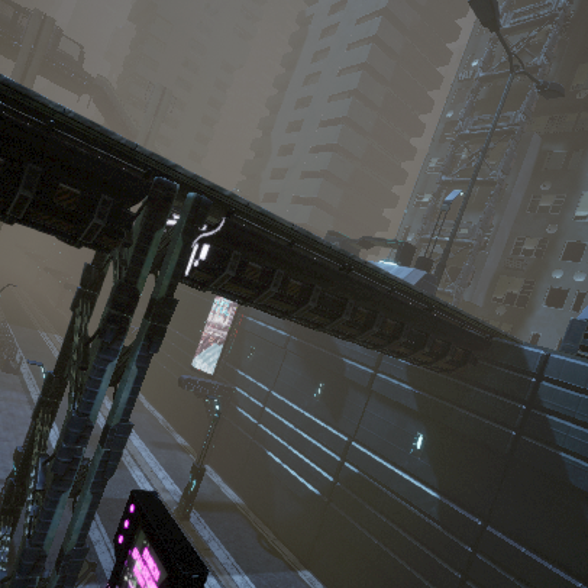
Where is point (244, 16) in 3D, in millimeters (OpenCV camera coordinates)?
(-8529, -44238, 74136)

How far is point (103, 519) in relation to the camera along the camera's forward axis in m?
17.4

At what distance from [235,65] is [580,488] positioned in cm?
7512

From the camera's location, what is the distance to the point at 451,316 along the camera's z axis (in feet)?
57.2

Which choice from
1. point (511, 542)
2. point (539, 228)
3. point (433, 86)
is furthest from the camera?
point (433, 86)

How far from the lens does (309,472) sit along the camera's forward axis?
21724mm

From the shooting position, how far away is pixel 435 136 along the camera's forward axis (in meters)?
41.1

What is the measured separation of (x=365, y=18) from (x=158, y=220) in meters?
53.5

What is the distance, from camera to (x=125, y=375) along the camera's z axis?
9.88 meters

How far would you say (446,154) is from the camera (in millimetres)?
37845

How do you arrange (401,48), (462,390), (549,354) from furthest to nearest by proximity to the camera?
(401,48)
(462,390)
(549,354)

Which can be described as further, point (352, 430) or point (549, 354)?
point (352, 430)

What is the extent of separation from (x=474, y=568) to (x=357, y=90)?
4613cm

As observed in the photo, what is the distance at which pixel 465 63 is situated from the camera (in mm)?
41162

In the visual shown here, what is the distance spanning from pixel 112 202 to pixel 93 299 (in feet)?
13.2

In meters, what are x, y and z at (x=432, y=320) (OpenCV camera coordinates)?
(4.16, 0.85, 15.24)

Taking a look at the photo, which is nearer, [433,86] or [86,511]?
[86,511]

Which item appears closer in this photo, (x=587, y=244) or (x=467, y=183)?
(x=587, y=244)

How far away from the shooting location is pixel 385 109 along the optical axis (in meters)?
53.5

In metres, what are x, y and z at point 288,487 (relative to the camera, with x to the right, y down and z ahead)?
(-0.41, 9.30, 22.31)

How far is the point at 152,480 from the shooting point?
73.4 feet

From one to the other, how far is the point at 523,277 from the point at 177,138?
55.2 m

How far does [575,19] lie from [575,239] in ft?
49.3
